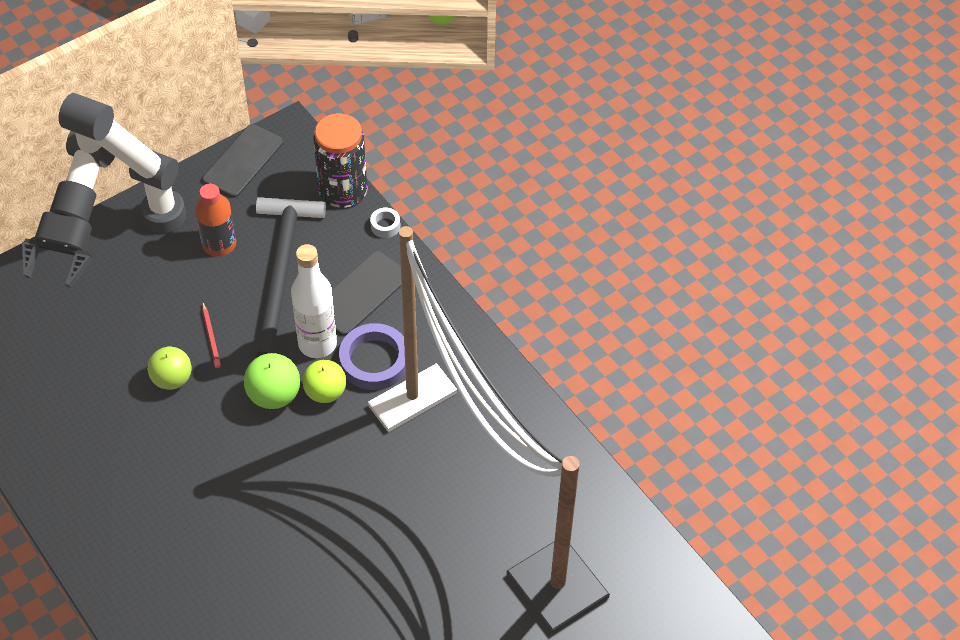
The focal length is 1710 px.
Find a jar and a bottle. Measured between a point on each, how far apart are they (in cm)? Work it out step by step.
Jar: at (340, 160), depth ~ 270.4 cm
Bottle: at (313, 306), depth ~ 252.8 cm
Difference in the image plane ~ 23.3 cm
Depth difference = 270.4 - 252.8 = 17.6 cm
Distance = sqrt(difference in the image plane**2 + depth difference**2) = sqrt(23.3**2 + 17.6**2) = 29.2 cm
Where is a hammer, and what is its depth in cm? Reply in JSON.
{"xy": [281, 259], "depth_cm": 271.7}
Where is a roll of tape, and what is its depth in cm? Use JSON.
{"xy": [385, 215], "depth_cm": 279.1}
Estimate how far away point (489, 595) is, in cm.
241.8
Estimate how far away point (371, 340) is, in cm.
266.1
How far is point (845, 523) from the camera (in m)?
3.222
